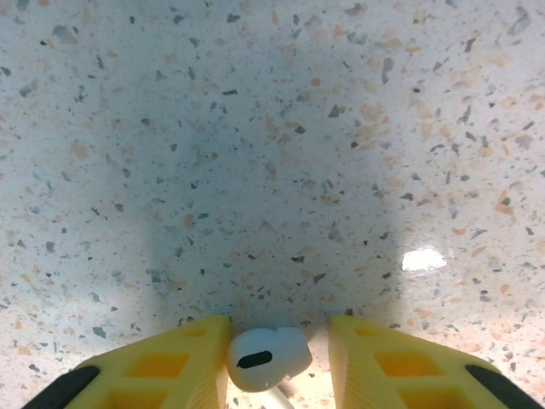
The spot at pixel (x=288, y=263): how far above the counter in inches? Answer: 0.0 inches
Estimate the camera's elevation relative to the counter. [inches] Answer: 3.1 inches
